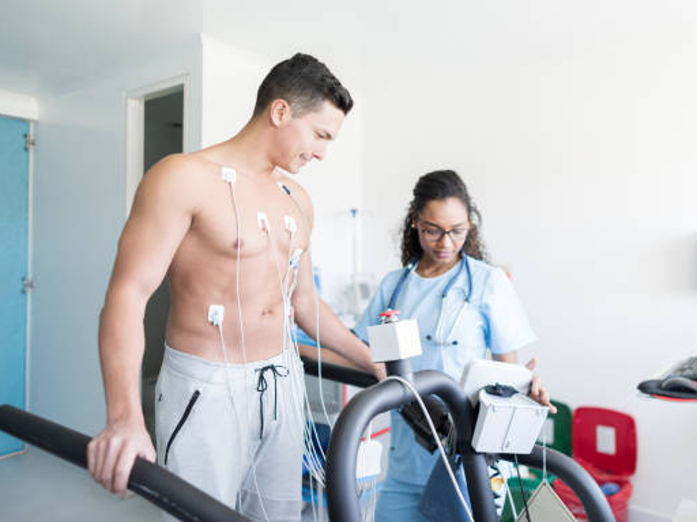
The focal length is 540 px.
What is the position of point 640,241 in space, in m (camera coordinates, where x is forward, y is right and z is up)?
(2.56, 1.41, 0.10)

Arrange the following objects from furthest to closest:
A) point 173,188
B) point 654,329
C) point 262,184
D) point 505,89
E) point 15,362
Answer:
point 15,362, point 505,89, point 654,329, point 262,184, point 173,188

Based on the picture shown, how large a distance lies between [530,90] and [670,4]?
29.8 inches

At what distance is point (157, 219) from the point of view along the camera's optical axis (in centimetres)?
109

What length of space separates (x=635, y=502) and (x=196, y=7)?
306cm

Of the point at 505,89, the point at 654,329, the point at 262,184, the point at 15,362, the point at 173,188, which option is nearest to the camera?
the point at 173,188

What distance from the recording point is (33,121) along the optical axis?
3645 millimetres

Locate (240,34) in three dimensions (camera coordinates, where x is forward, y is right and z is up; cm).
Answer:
(263, -52, 110)

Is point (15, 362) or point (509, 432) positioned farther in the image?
point (15, 362)

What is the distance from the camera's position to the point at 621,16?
2396 millimetres

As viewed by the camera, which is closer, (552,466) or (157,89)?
(552,466)

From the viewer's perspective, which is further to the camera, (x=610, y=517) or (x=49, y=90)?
(x=49, y=90)

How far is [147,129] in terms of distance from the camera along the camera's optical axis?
401cm

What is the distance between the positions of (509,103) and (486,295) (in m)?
1.77

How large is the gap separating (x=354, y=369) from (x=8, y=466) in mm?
3110

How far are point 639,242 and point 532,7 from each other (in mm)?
1204

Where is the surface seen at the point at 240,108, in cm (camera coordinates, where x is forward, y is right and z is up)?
(279, -55, 79)

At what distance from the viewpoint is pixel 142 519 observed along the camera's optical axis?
266cm

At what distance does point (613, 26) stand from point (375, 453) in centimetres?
239

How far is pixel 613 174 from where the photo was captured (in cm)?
263

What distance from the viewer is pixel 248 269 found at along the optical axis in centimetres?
127

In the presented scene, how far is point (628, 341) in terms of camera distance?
2579 mm

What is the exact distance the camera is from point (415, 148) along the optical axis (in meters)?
3.35
